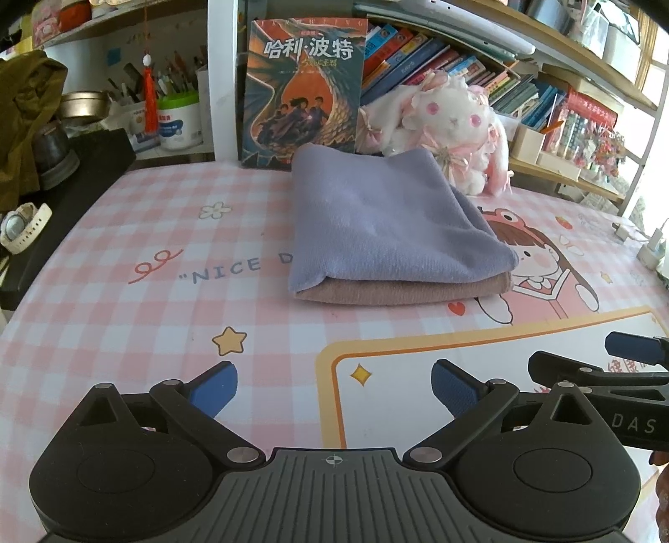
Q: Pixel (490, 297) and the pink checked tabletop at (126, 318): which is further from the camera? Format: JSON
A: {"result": "pixel (490, 297)"}
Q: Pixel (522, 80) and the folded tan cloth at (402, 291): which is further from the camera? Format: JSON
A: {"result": "pixel (522, 80)"}
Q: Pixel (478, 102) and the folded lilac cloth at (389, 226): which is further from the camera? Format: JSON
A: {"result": "pixel (478, 102)"}
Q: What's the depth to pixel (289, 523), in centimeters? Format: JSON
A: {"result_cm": 4.1}
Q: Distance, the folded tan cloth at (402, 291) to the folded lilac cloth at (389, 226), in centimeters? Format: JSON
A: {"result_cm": 5.5}
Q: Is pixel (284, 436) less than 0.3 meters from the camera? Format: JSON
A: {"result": true}
